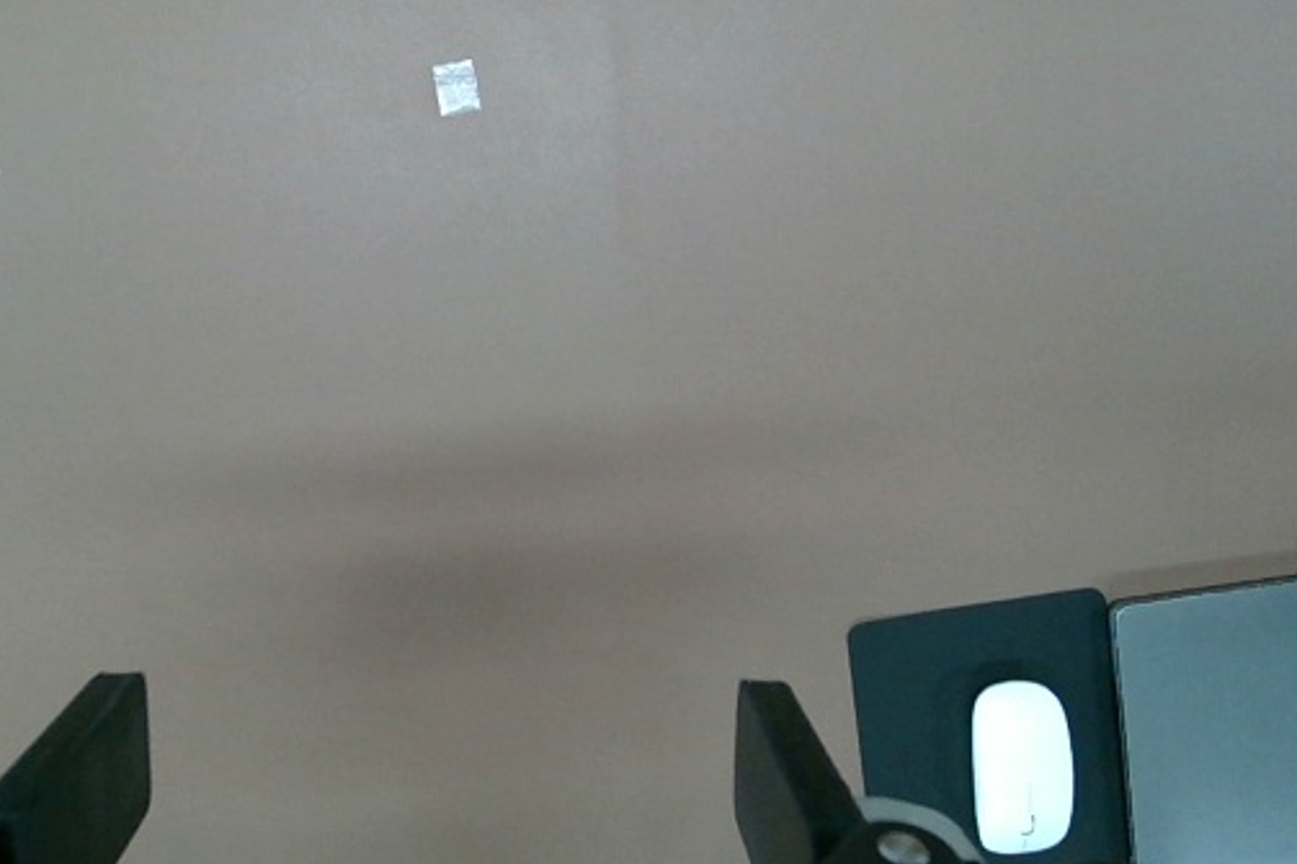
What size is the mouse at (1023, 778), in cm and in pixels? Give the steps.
Actual size ~ 11.0 cm
Edges: (1023, 682), (1023, 852)
Size in pixels = 852 - 682 = 170 px
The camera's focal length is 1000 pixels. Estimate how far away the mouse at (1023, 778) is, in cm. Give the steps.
Depth = focal length * actual size / size in pixels = 1000 * 11.0 / 170 = 64.7 cm
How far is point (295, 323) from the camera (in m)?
0.602
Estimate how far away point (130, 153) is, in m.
0.593
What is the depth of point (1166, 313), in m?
0.599
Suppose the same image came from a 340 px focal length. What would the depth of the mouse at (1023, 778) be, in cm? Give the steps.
Depth = focal length * actual size / size in pixels = 340 * 11.0 / 170 = 22.0 cm
